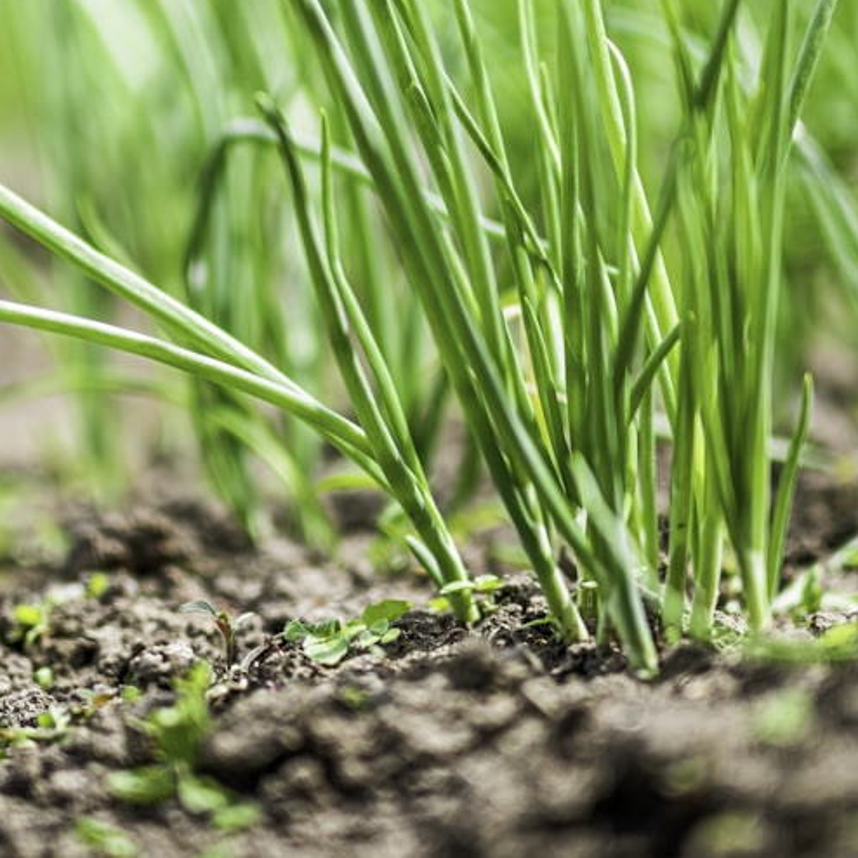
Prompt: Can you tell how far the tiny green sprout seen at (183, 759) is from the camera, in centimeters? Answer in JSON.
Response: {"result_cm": 29.5}

